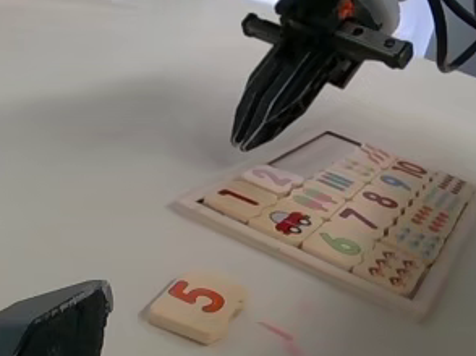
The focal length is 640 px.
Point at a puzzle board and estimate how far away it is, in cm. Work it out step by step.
Location: (369, 217)
Edges: (250, 162), (456, 257)
Apparent size = √((456 - 250)² + (257 - 162)²) = 227 px
Actual size ≈ 12.8 cm
Depth = focal length · actual size / apparent size = 640 · 12.8 / 227 = 36.1 cm
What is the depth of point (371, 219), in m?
0.335
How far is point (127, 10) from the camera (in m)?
0.661
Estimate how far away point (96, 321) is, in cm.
9.5
